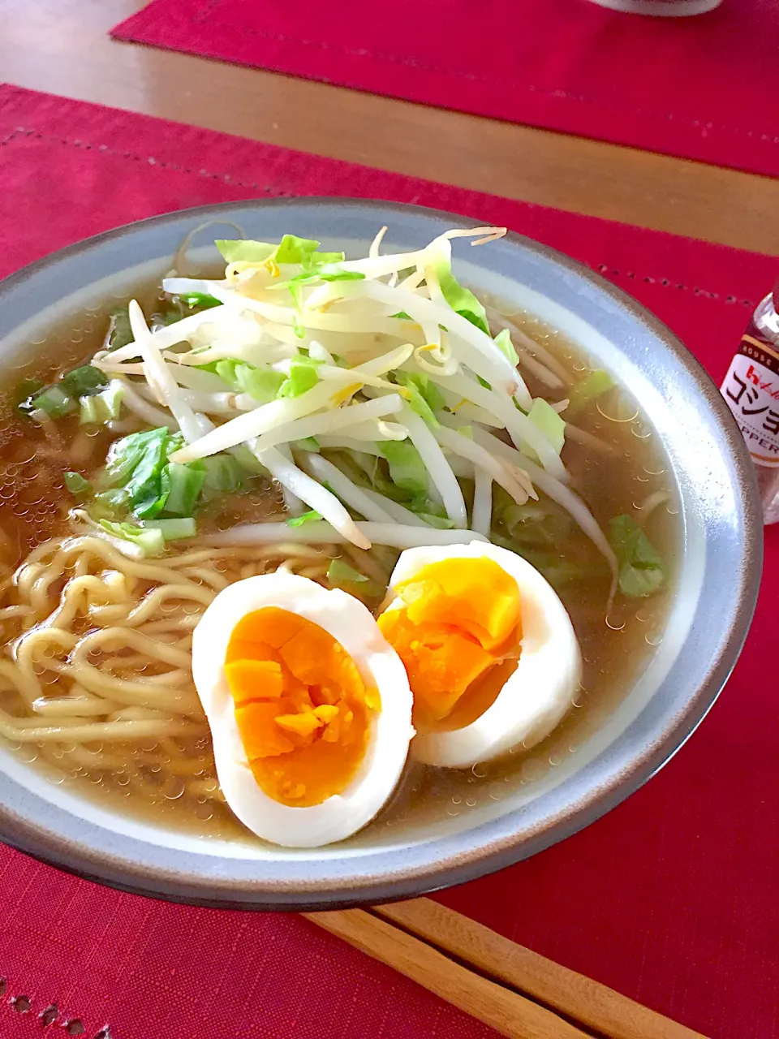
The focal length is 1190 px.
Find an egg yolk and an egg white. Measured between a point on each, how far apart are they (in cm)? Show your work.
Egg yolk: pixel (297, 705), depth ~ 22.7 cm
Egg white: pixel (371, 671), depth ~ 23.3 cm
Gap in the image plane ~ 1.5 cm
Depth gap = 23.3 - 22.7 = 0.6 cm
Straight-line distance = sqrt(gap in the image plane**2 + depth gap**2) = sqrt(1.5**2 + 0.6**2) = 1.6 cm
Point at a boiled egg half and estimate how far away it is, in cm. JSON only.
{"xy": [300, 709], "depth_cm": 22.7}
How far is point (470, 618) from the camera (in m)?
0.241
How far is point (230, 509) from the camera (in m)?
0.289
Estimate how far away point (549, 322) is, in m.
0.318
